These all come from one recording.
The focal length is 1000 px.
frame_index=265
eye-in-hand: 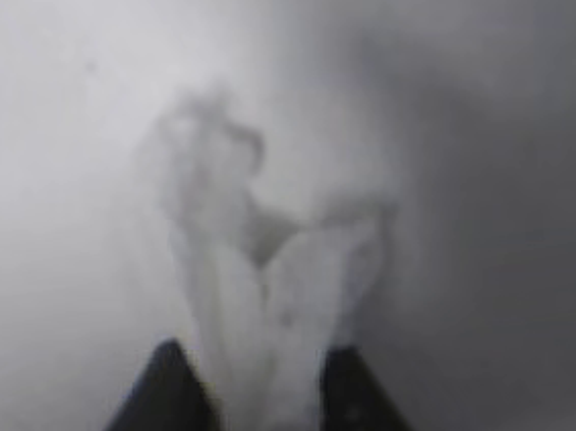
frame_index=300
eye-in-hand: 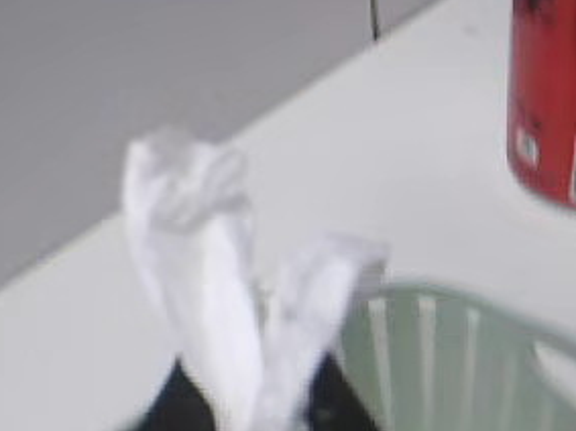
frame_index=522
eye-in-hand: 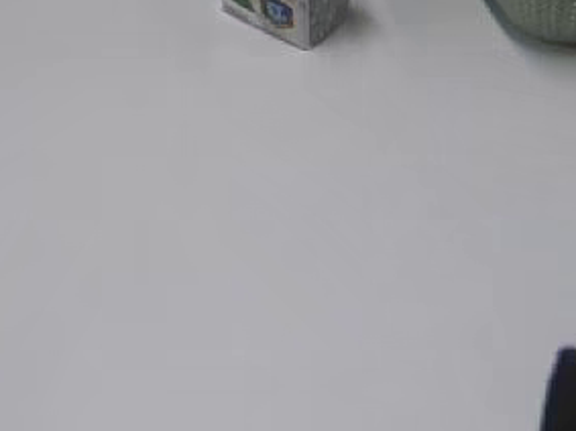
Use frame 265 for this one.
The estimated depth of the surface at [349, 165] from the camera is 4.7 inches.
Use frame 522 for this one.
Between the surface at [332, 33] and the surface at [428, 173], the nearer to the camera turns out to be the surface at [428, 173].
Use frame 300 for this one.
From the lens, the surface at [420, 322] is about 10.6 inches away.
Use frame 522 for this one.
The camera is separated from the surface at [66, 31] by 21.6 inches.
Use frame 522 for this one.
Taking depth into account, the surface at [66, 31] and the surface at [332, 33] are 5.9 inches apart.
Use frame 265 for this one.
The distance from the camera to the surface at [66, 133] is 4.7 inches.
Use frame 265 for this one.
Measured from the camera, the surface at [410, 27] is 4.5 inches away.
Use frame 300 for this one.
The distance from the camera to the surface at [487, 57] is 15.3 inches.
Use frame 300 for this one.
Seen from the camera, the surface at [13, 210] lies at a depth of 13.8 inches.
